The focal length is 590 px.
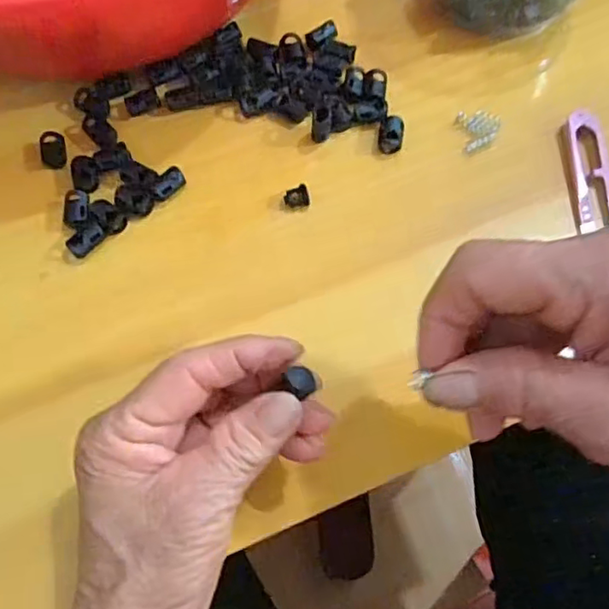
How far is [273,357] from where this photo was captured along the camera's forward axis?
0.224 m

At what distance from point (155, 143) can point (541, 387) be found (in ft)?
0.835

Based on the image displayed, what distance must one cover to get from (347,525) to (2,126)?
1.853 ft

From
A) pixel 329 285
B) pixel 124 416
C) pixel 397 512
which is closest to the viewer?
pixel 124 416

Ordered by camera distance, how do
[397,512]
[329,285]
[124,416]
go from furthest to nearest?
1. [397,512]
2. [329,285]
3. [124,416]

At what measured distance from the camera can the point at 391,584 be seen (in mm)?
697

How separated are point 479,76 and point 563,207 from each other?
3.92 inches

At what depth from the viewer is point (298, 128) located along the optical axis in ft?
1.125

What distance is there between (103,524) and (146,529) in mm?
16

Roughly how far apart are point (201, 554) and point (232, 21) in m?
0.308

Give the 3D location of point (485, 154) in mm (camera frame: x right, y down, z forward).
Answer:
(104, -86, 335)

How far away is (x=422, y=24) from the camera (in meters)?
0.372

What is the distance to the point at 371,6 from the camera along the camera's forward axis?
1.243ft

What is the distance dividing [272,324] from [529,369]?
6.14 inches

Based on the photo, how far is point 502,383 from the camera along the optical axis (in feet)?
0.622

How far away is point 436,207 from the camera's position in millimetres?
325

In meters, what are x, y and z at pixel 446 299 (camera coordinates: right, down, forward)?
(0.046, -0.002, 0.192)

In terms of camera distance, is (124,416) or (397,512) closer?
(124,416)

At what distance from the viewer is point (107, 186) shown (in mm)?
326

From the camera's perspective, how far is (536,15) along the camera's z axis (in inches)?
13.63

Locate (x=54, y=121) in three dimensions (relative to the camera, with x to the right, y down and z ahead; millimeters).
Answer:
(-148, -108, 347)

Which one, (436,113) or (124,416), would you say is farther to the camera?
(436,113)
